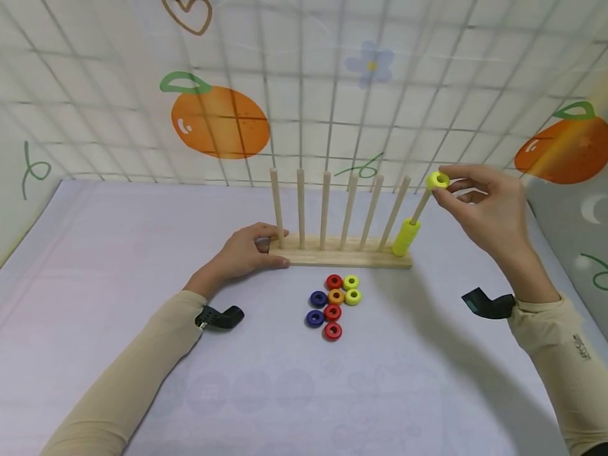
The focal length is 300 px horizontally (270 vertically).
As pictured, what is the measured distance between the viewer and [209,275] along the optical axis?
0.471 meters

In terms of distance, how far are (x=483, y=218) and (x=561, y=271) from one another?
41.6 cm

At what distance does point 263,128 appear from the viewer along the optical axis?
532mm

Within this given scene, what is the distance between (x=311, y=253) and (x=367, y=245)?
108 millimetres

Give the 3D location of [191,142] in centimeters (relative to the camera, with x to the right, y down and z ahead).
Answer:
(-19.8, -17.0, 56.6)

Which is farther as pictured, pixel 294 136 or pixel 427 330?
pixel 294 136

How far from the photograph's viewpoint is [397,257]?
0.551 meters

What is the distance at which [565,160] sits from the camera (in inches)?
20.68

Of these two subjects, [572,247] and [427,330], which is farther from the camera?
[572,247]

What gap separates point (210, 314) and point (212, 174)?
0.334 meters

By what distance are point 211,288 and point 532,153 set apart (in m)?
0.634

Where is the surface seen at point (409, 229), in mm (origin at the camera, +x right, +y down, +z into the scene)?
(174, 2, 485)

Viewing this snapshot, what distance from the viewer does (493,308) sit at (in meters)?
0.342

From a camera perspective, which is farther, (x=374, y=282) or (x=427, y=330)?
(x=374, y=282)

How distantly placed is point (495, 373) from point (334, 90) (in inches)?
20.98

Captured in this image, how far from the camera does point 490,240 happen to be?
0.307 meters

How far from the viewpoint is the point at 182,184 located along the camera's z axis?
69.1 centimetres

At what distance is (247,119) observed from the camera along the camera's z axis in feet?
1.694

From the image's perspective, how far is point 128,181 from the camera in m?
0.693

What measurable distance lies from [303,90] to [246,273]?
328 millimetres

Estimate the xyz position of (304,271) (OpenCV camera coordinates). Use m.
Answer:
(0.001, 0.086, 0.549)
